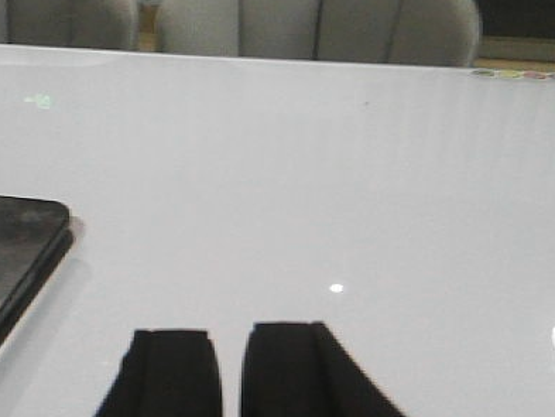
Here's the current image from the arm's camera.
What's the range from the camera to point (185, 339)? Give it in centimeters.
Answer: approximately 11.2 cm
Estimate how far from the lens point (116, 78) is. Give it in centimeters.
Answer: approximately 78.3 cm
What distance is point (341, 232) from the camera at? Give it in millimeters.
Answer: approximately 517 mm
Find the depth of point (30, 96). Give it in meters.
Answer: approximately 0.721 m
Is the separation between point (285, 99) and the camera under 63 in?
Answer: yes
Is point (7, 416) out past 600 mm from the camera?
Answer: no
